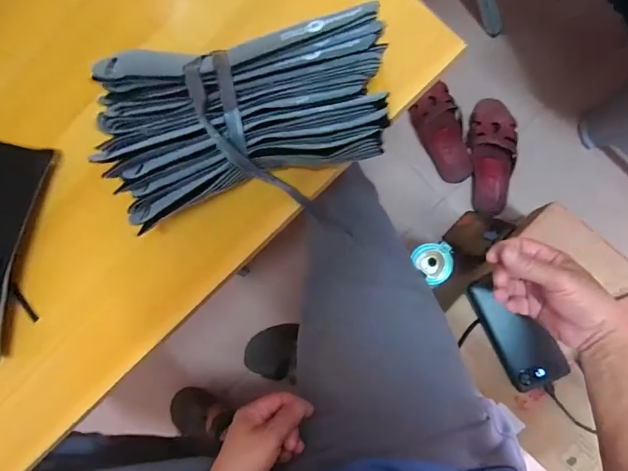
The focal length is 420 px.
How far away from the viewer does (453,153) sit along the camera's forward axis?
0.785 m

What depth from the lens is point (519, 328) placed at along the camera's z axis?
0.544m

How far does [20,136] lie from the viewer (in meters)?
0.429

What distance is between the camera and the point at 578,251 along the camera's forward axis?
0.534 m

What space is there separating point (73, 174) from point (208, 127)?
0.611ft

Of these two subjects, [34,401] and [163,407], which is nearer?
[34,401]

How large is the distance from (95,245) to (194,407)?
58.8cm

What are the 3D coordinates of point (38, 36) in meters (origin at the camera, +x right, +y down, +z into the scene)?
(-0.267, -0.193, 0.428)

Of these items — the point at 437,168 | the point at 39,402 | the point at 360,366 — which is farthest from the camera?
the point at 437,168

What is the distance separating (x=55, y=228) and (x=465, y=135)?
691 millimetres

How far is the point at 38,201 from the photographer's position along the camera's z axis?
1.326 feet

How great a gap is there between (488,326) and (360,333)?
0.609 ft

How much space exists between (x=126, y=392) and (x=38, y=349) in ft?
1.423

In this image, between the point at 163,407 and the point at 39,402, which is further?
the point at 163,407

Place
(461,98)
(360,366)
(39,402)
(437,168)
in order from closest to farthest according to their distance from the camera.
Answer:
(39,402) → (360,366) → (437,168) → (461,98)

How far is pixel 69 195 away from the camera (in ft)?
1.323

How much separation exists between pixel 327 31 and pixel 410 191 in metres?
0.575

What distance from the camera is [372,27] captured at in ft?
0.935

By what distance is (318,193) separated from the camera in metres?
0.362

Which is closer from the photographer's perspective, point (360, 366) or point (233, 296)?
point (360, 366)

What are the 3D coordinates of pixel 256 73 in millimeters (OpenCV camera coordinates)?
(-39, -112, 296)

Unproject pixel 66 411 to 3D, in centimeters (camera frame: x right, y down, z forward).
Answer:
(-22.7, 16.2, 39.4)

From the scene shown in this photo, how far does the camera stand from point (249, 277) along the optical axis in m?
0.891
